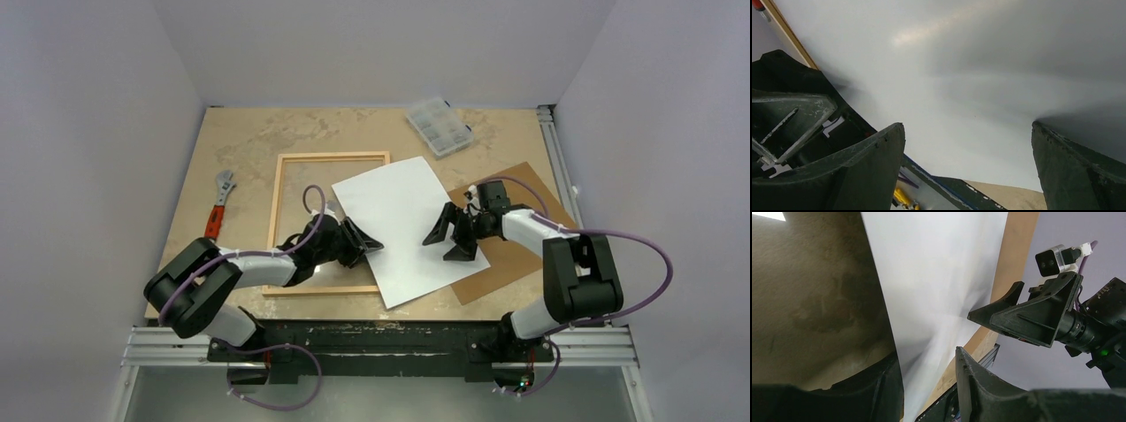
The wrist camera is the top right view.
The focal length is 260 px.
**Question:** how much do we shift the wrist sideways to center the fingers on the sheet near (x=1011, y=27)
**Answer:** Right: 2.0 centimetres.

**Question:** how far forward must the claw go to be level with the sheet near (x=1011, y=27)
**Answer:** 1.6 centimetres.

